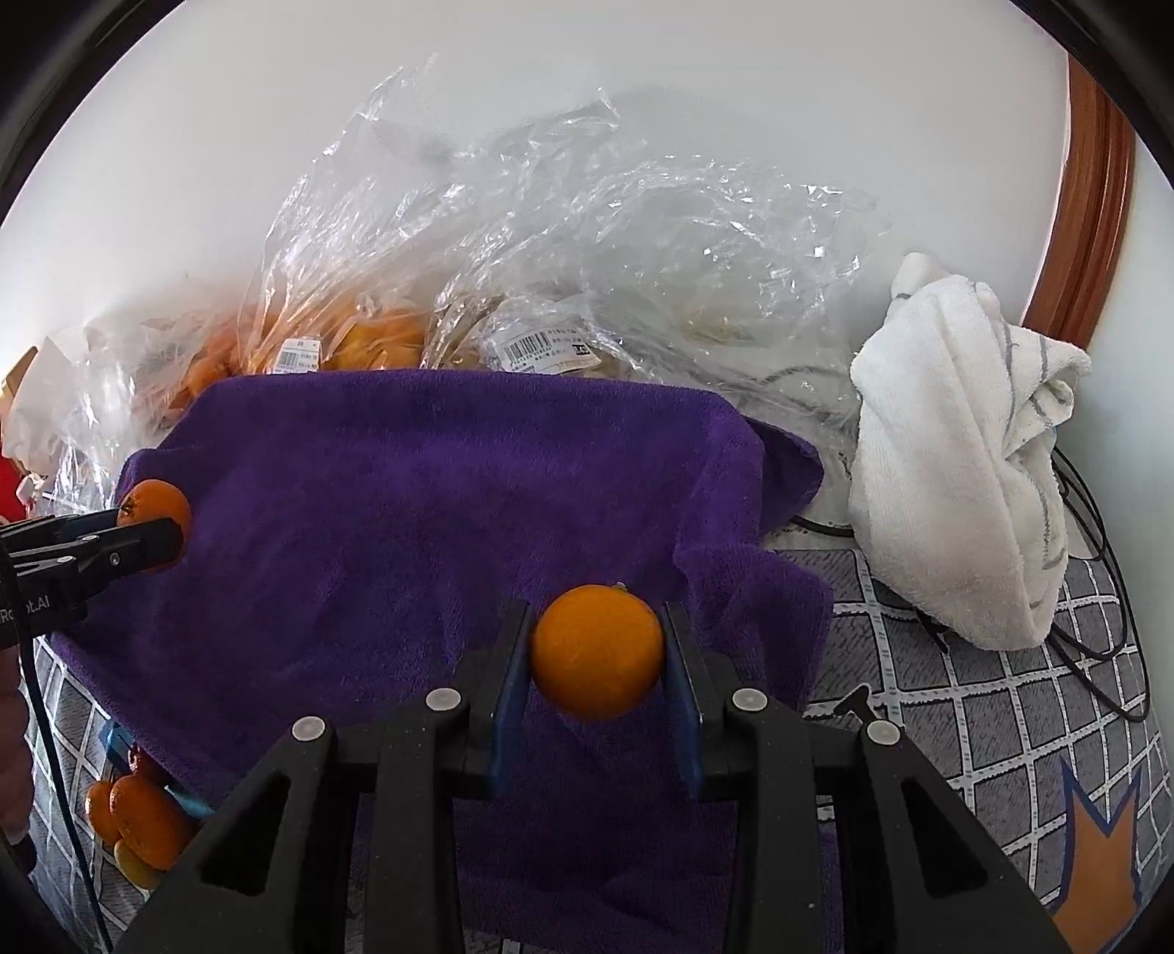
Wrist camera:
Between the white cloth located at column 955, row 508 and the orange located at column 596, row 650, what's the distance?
About 14.5 centimetres.

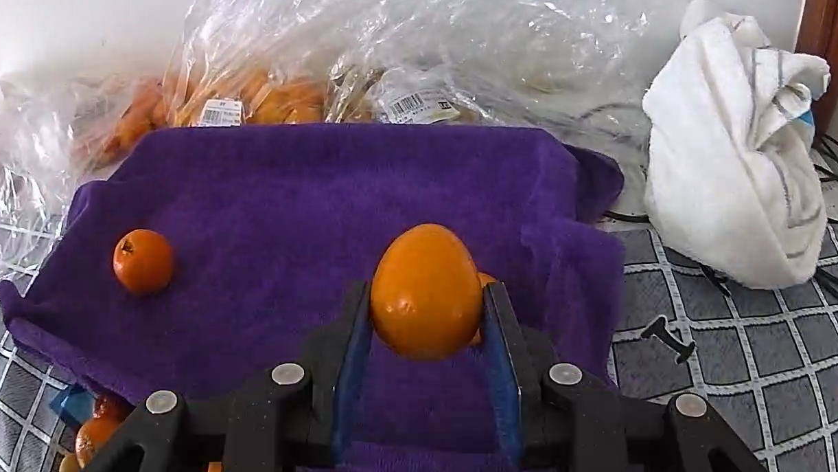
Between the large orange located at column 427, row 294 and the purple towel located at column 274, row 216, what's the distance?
About 19.7 centimetres.

